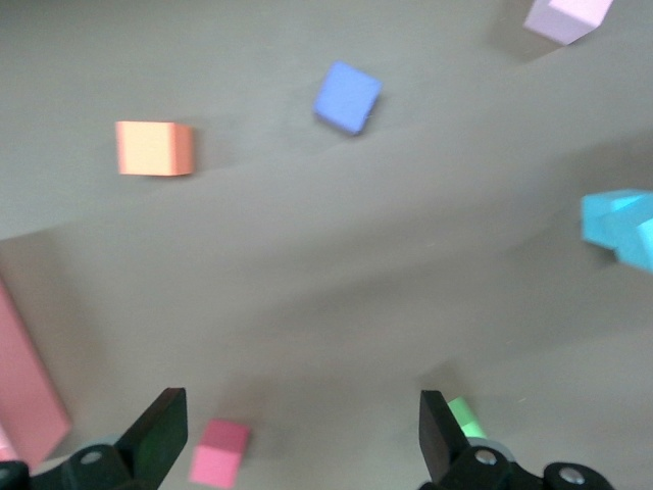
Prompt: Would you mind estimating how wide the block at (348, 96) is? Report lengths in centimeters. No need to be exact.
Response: approx. 6 centimeters

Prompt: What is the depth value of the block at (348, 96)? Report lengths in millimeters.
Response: approx. 436 millimeters

